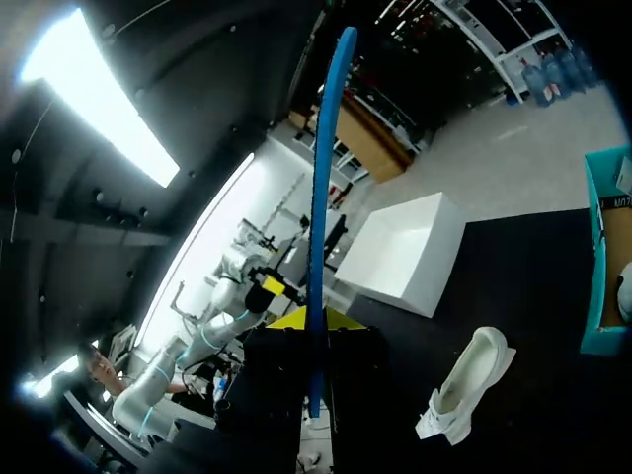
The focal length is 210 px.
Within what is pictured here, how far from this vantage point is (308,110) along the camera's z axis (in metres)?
4.246

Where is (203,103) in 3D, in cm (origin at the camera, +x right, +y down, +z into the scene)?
(-193.2, -220.4, 266.6)

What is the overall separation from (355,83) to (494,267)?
10.897 feet

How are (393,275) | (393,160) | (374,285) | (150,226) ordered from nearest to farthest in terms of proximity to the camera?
(393,275) → (374,285) → (393,160) → (150,226)

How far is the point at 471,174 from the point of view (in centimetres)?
161.1

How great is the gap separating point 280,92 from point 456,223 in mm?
4587

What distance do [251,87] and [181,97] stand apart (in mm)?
1935

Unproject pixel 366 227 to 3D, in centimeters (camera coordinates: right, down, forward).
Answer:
(19.0, -2.1, 79.5)

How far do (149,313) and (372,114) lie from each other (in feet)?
21.112

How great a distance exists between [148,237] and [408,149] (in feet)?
16.349

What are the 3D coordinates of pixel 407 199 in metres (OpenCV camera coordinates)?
(1.156, -0.426, 2.510)

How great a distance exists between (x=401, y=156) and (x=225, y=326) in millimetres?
3373

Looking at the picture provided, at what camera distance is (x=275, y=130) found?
4771 millimetres

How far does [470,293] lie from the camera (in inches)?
15.05

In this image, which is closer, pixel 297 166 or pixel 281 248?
pixel 281 248

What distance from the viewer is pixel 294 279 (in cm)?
175.6

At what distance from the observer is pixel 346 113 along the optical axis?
9.426ft

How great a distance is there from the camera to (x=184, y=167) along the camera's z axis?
3572mm

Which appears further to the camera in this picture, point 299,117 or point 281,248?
point 299,117

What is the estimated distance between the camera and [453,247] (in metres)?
0.483

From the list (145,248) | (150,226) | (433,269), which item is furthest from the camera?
(145,248)

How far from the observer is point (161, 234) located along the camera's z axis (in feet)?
11.819

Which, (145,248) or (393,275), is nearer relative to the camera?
(393,275)
